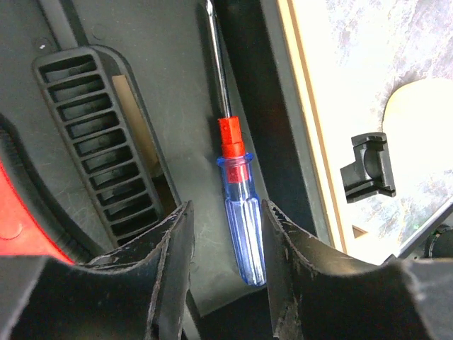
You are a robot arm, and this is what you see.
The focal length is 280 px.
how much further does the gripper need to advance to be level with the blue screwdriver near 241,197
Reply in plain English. Counting only the direction the gripper points, the blue screwdriver near 241,197 is ahead of the jaw tips by 2.2 centimeters.
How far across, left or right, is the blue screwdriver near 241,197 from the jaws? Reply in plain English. To line the gripper up with the blue screwdriver near 241,197, it needs to move 0.9 centimeters to the right.
